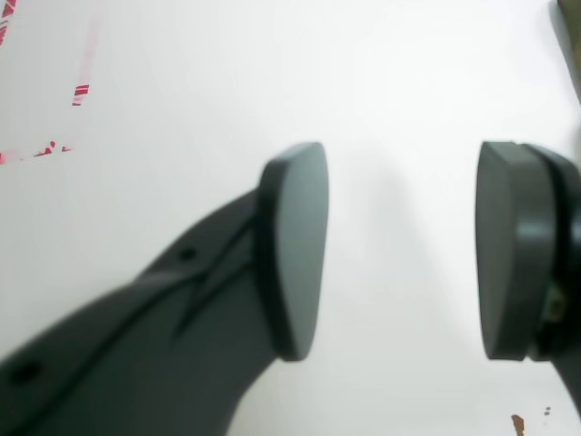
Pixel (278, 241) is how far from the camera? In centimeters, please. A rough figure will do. Depth: 9 cm.
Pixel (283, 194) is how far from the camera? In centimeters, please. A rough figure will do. Depth: 10 cm.
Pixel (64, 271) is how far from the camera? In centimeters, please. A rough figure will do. Depth: 29 cm.
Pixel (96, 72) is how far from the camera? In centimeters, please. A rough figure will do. Depth: 34 cm.
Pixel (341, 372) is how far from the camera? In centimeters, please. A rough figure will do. Depth: 20 cm.
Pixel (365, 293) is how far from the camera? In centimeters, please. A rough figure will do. Depth: 20 cm.
